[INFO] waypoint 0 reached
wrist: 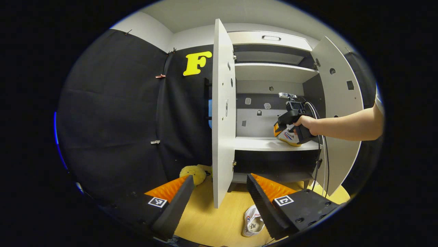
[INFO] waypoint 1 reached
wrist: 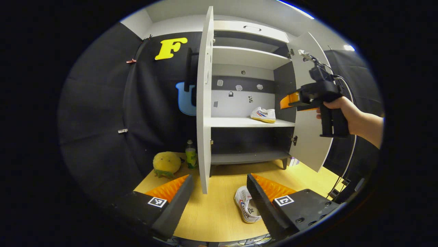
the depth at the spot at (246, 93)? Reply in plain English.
Relative to the camera, the spot at (246, 93) sits at a depth of 72.8 cm.

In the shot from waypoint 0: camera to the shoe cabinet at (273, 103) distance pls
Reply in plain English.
The picture puts the shoe cabinet at (273, 103) at a depth of 66.4 cm.

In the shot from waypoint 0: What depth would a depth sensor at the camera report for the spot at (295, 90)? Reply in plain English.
The camera depth at the spot at (295, 90) is 60.0 cm.

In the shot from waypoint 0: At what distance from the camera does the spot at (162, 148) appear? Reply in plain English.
Measured from the camera, the spot at (162, 148) is 95.1 cm away.

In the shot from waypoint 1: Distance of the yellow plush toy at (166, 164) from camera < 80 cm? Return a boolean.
True

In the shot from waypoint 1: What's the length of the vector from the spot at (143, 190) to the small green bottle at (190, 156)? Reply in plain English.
In the real scene, the spot at (143, 190) and the small green bottle at (190, 156) are separated by 35.5 cm, point to point.

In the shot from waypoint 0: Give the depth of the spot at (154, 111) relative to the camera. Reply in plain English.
The camera depth at the spot at (154, 111) is 89.4 cm.

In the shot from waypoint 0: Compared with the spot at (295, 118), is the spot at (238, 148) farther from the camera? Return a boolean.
True

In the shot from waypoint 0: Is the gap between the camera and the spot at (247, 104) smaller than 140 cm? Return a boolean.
True

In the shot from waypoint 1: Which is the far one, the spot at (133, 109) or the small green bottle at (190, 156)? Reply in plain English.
Of the spot at (133, 109) and the small green bottle at (190, 156), the one farther from the camera is the spot at (133, 109).

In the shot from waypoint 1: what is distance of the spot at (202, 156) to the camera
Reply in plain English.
From where the picture was taken, the spot at (202, 156) is about 23.6 cm away.

